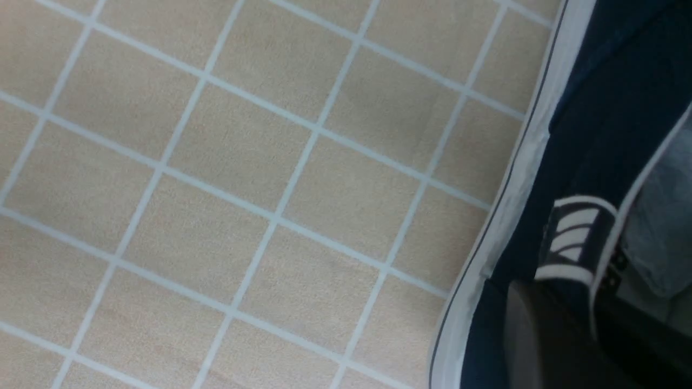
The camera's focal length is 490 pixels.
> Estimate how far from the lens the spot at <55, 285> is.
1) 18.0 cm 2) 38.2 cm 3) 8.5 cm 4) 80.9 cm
1
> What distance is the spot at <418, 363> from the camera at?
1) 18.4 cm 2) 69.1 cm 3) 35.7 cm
1
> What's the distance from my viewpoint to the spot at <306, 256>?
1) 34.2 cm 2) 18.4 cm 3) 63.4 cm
2
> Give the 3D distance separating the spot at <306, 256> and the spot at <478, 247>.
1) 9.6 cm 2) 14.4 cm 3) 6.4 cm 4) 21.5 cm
3
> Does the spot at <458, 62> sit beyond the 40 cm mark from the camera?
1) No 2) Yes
1
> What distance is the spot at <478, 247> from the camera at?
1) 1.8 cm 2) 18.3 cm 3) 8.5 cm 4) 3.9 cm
2
